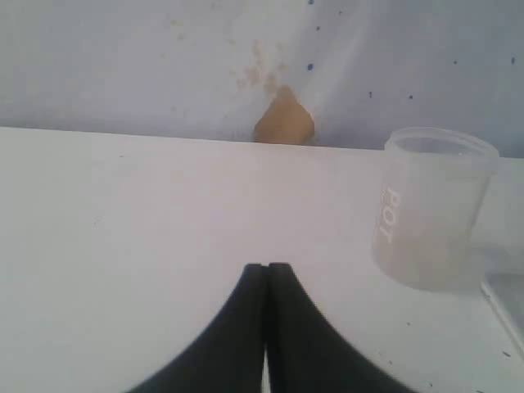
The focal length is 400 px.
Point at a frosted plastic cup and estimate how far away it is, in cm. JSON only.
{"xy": [439, 171], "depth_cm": 34.2}
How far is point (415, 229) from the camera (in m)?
0.369
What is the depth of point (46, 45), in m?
0.634
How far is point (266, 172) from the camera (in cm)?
58.3
